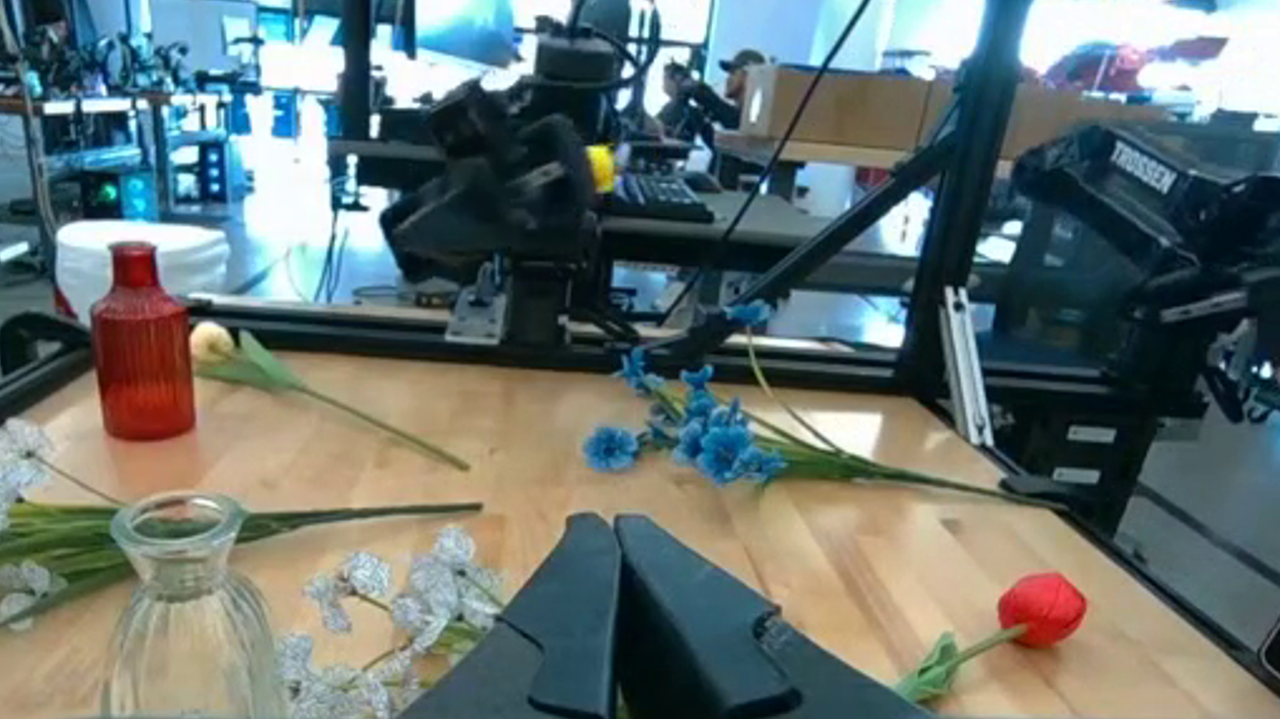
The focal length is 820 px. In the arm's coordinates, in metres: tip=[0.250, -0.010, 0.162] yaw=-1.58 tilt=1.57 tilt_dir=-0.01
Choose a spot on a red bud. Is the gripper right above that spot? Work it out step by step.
Red bud: pixel (1044, 604)
Where the gripper would land: below the image
Error right in the image ~ 0.247 m
Error up in the image ~ 0.246 m
Image right, in the arm's axes = (cos(yaw), sin(yaw)) = (cos(-1.58), sin(-1.58)) = (-0.009, -1.000)
Image up, in the arm's axes = (-sin(yaw), cos(yaw)) = (1.000, -0.009)
Move = error right * image right + error up * image up = 0.247 * (-0.009, -1.000) + 0.246 * (1.000, -0.009) = (0.244, -0.249) m
New position = tip + move = (0.250, -0.010) + (0.244, -0.249) = (0.494, -0.259) m
Distance to move = sqrt(0.244**2 + (-0.249)**2) = 0.349 m
Lined up (within 0.02 m)? 0.349 >= 0.02, so no
